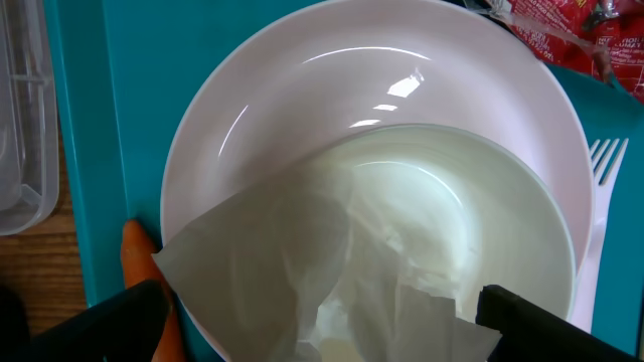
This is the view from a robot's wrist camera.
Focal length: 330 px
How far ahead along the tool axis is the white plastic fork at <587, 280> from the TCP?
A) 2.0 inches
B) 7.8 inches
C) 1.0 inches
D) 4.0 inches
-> A) 2.0 inches
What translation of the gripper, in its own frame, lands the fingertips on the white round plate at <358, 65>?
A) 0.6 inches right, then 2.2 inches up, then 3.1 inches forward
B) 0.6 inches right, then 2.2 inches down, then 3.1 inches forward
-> A) 0.6 inches right, then 2.2 inches up, then 3.1 inches forward
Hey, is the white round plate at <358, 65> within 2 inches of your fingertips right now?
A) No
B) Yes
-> A) No
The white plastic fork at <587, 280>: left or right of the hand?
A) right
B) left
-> A) right
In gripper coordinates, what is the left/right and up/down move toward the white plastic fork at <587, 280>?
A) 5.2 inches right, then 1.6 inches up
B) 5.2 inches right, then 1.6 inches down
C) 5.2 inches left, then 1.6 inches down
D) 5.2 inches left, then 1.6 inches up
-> B) 5.2 inches right, then 1.6 inches down
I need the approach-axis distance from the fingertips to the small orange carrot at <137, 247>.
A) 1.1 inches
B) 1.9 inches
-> B) 1.9 inches
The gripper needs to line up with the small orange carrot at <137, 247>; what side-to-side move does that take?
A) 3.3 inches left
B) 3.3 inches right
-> A) 3.3 inches left
